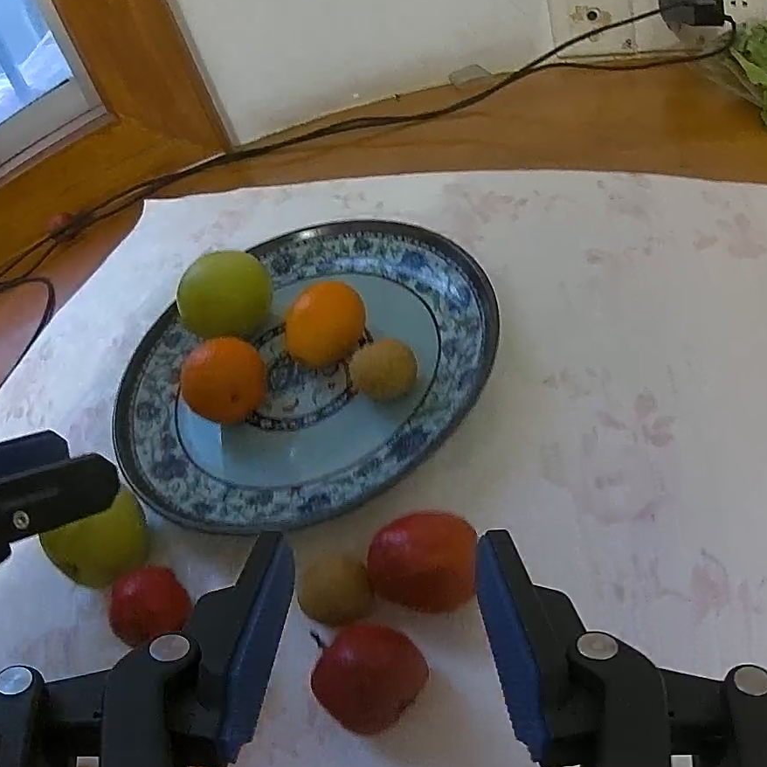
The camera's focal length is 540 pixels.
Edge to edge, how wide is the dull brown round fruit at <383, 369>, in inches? The dull brown round fruit at <383, 369> measures 1.0 inches across.
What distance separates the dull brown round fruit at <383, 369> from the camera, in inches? From the lens, the dull brown round fruit at <383, 369> is about 7.7 inches away.
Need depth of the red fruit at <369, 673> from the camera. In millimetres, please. The camera sees the red fruit at <369, 673> at a depth of 127 millimetres.
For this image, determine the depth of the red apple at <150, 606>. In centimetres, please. The red apple at <150, 606> has a depth from the camera of 15.5 centimetres.
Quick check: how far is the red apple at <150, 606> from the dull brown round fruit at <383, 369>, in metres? Going straight from the red apple at <150, 606> to the dull brown round fruit at <383, 369> covers 0.116 metres.
